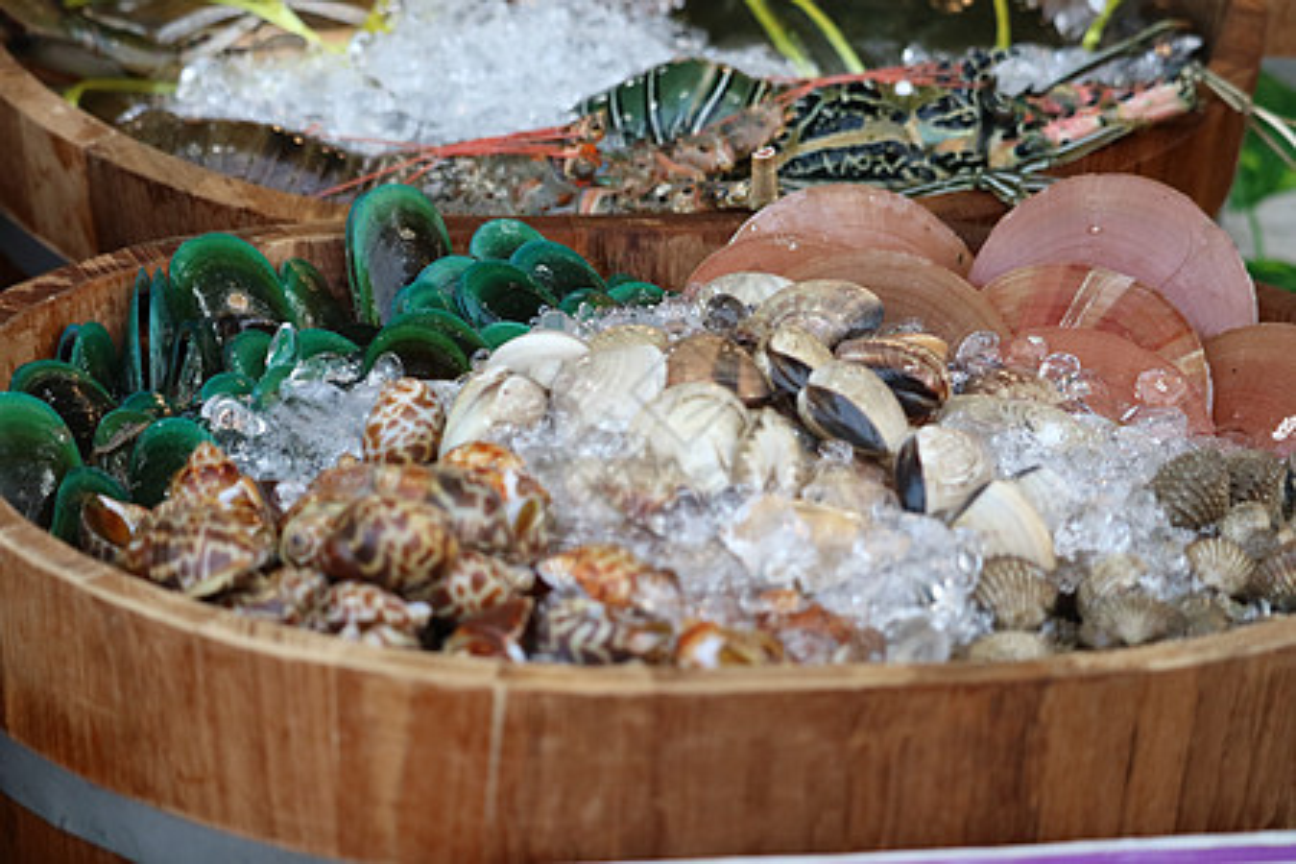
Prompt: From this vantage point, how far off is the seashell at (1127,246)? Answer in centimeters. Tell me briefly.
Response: Somewhere near 91.4 centimetres.

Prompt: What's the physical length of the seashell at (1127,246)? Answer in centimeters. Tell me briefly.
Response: Probably 10.0 centimetres.

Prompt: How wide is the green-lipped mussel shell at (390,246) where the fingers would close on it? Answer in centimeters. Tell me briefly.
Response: Around 3.5 centimetres across.

